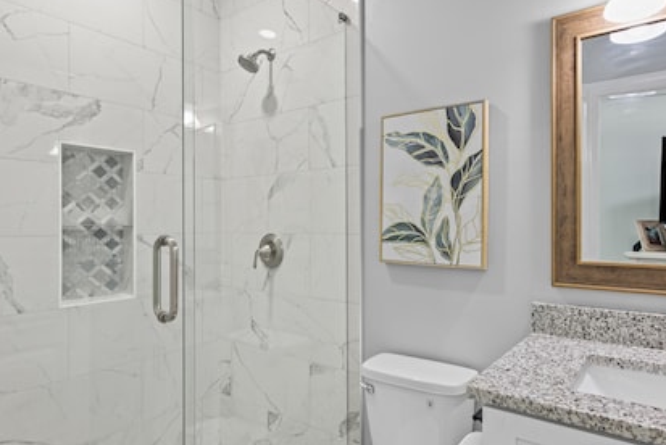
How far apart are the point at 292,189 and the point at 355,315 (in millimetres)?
576

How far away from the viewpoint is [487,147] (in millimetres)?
1478

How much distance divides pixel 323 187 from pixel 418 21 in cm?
74

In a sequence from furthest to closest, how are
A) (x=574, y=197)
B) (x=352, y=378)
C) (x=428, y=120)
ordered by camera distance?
1. (x=352, y=378)
2. (x=428, y=120)
3. (x=574, y=197)

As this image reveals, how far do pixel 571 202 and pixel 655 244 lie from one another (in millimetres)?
252

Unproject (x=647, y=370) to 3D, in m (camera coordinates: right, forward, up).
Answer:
(0.78, 1.03, -0.36)

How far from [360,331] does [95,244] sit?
1007mm

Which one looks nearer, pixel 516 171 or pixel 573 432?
pixel 573 432

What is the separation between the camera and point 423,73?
167cm

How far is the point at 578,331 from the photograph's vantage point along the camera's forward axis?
1.26m

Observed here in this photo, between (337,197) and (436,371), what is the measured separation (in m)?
0.80

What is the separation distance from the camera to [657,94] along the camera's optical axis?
1155 mm

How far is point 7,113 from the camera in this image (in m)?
1.55

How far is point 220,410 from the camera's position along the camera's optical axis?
186cm

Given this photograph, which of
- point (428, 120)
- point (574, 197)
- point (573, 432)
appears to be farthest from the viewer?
point (428, 120)

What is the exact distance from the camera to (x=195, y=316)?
1.72 metres

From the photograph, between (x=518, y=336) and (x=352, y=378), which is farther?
(x=352, y=378)

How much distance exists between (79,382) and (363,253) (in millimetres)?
1093

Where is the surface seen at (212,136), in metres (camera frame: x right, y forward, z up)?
(-0.42, 1.71, 0.31)

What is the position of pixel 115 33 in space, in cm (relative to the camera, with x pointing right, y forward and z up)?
(-75, 175, 67)

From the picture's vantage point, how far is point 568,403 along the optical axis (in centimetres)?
83

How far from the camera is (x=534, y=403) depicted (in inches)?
34.0
